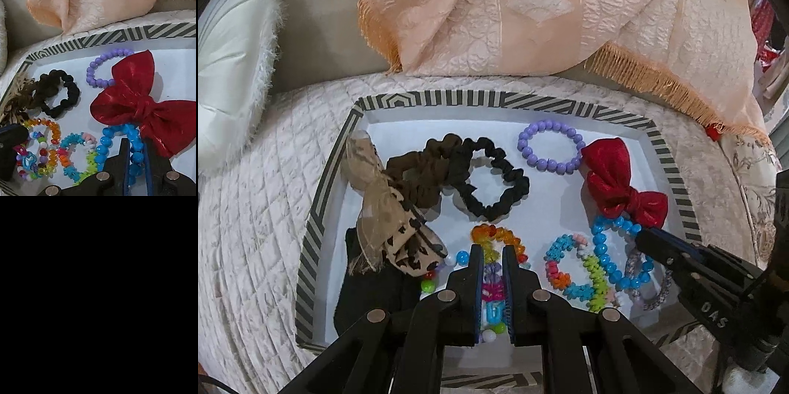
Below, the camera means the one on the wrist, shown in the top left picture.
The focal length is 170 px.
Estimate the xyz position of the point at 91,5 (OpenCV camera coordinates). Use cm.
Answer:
(-2.1, -18.0, 28.7)

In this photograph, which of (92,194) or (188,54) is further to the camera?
(188,54)

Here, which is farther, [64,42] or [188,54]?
[64,42]

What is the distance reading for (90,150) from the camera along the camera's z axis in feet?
0.524

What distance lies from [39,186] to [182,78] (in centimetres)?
20.2

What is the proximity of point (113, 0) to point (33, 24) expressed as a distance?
326 millimetres

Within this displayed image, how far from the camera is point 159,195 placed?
0.207 ft

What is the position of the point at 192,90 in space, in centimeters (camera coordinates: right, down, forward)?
(8.9, -0.8, 13.9)

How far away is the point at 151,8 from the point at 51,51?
0.187 m

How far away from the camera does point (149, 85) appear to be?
142mm

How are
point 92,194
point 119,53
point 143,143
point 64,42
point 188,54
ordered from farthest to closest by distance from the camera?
point 64,42 → point 119,53 → point 188,54 → point 143,143 → point 92,194

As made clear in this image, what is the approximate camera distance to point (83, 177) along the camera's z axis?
0.469 ft

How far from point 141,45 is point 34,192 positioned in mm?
225

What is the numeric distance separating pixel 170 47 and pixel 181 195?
0.551ft

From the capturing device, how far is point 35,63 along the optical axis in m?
0.325

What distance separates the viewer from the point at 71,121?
196mm

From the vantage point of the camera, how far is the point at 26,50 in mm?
513

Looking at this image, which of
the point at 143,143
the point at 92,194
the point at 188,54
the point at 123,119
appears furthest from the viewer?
the point at 188,54

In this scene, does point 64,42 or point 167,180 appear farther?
point 64,42

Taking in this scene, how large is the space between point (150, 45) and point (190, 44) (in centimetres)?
4.9

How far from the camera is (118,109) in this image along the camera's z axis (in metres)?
0.139

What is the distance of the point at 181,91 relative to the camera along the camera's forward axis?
5.70 inches

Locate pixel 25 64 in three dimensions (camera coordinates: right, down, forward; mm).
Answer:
(-150, -68, 311)
